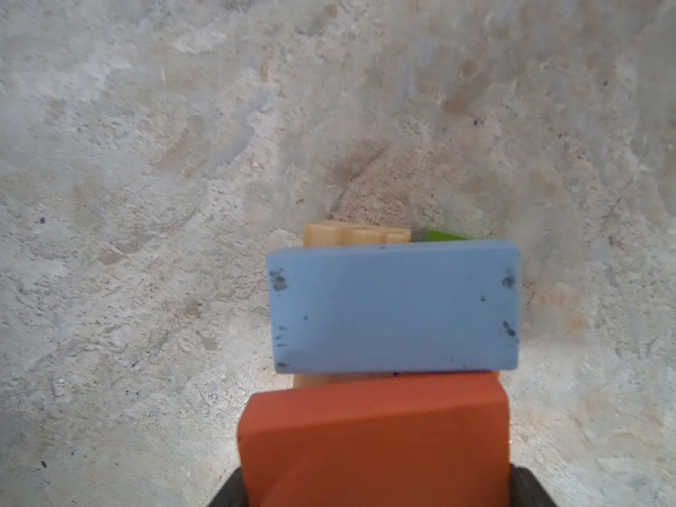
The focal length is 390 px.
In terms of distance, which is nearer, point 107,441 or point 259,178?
point 259,178

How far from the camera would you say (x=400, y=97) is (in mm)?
130

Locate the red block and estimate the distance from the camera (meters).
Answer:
(373, 453), 0.085 meters

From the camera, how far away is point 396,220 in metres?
0.14

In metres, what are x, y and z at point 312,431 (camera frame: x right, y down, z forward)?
(-0.005, 0.036, 0.085)

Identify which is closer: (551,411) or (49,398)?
(551,411)

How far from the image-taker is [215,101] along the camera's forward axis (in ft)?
0.46

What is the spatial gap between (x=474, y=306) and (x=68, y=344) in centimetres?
15.3

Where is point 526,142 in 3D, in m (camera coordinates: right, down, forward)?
(0.063, -0.034, 0.125)

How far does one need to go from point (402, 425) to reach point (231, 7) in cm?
13.1

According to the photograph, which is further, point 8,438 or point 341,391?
point 8,438

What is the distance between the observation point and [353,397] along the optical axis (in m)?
0.09

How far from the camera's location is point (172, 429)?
159mm

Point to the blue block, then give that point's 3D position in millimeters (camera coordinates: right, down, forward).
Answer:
[393,306], at (14, 12, 94)

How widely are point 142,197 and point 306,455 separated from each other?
0.11 metres

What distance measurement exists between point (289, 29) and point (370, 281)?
8.8 cm

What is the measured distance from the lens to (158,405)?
0.16 meters

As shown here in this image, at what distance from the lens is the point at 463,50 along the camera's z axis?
0.12 meters

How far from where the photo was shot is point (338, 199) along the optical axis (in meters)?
0.14
